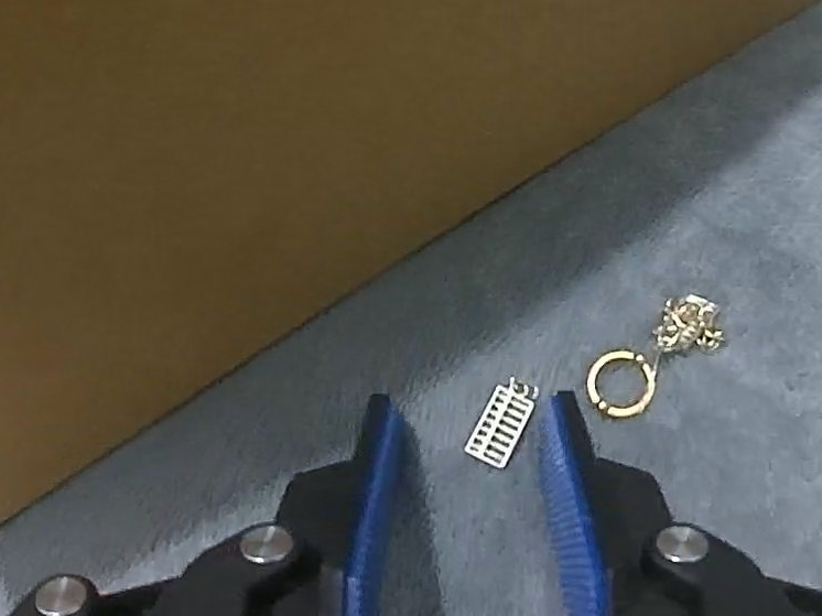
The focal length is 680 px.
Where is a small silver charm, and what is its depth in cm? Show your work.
Position in the image: (499, 424)
Endpoints: (482, 463), (523, 381)
Size in pixels = sqrt((523 - 482)^2 + (463 - 381)^2) = 92 px
Real size: about 1.7 cm
Depth = focal length * real size / size in pixels = 680 * 1.7 / 92 = 12.6 cm
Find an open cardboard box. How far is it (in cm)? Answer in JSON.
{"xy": [262, 44], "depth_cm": 9.1}
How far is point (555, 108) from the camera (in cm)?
14.3
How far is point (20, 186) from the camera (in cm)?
8.0
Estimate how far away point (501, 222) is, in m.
0.149
